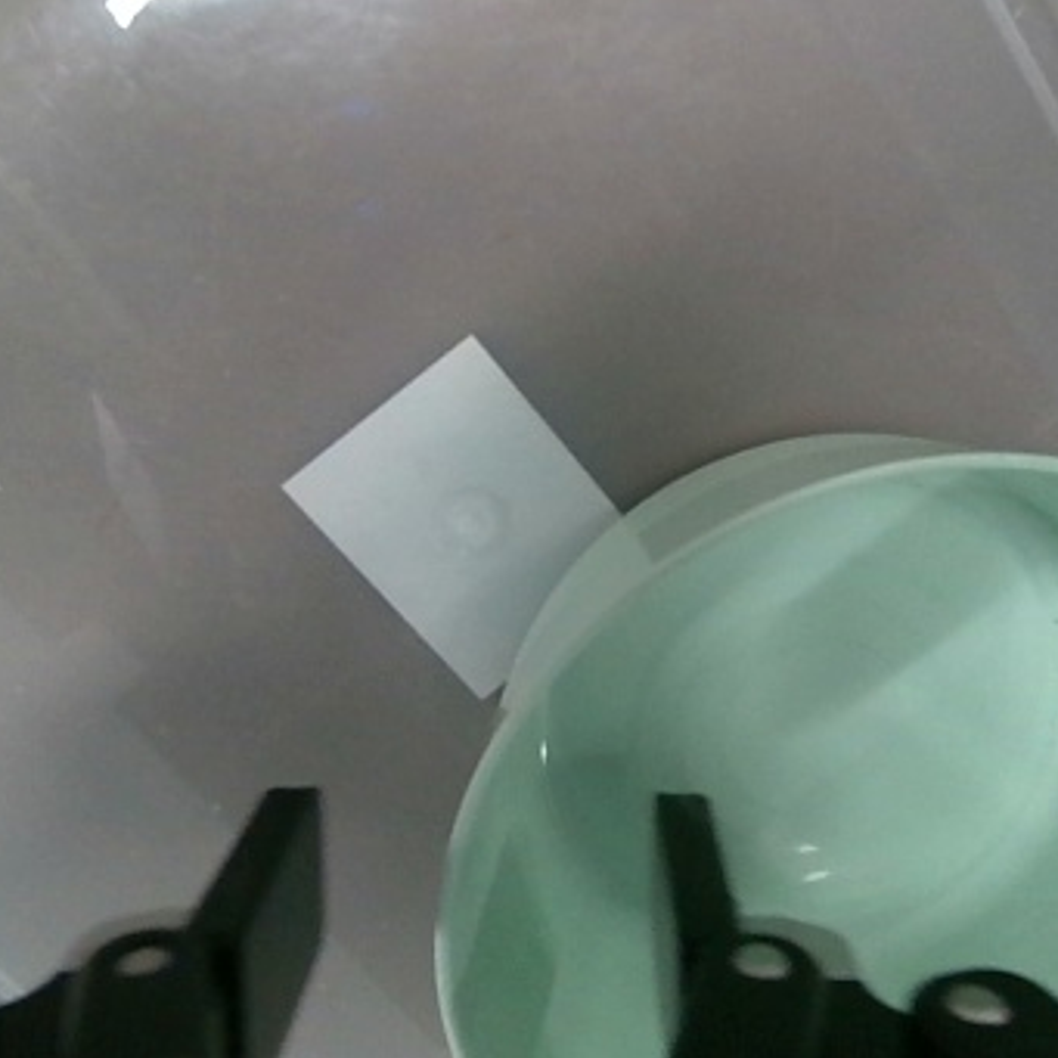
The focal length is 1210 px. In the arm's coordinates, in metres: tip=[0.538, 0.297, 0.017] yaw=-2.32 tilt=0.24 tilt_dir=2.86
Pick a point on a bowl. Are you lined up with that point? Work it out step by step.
Bowl: at (957, 730)
Where the gripper would land: (486, 855)
Offset right in the picture ≈ 0.078 m
Offset up in the picture ≈ -0.004 m
Picture right, in the arm's axes = (cos(yaw), sin(yaw)) = (cos(-2.32), sin(-2.32)) = (-0.681, -0.732)
Picture up, in the arm's axes = (-sin(yaw), cos(yaw)) = (0.732, -0.681)
Move = offset right × picture right + offset up × picture up = 0.078 × (-0.681, -0.732) + (-0.004) × (0.732, -0.681) = (-0.056, -0.054) m
New position = tip + move = (0.538, 0.297) + (-0.056, -0.054) = (0.482, 0.243) m
Distance to move = √((-0.056)² + (-0.054)²) = 0.078 m
Lined up (within 0.02 m)? 0.078 ≥ 0.02, so no
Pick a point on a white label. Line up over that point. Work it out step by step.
White label: at (463, 510)
Where the gripper would land: (486, 855)
Offset right in the picture ≈ 0.000 m
Offset up in the picture ≈ 0.041 m
Picture right, in the arm's axes = (cos(yaw), sin(yaw)) = (cos(-2.32), sin(-2.32)) = (-0.681, -0.732)
Picture up, in the arm's axes = (-sin(yaw), cos(yaw)) = (0.732, -0.681)
Move = offset right × picture right + offset up × picture up = 0.000 × (-0.681, -0.732) + 0.041 × (0.732, -0.681) = (0.030, -0.028) m
New position = tip + move = (0.538, 0.297) + (0.030, -0.028) = (0.568, 0.269) m
Distance to move = √(0.030² + (-0.028)²) = 0.041 m
Already lined up (within 0.02 m)? 0.041 ≥ 0.02, so no
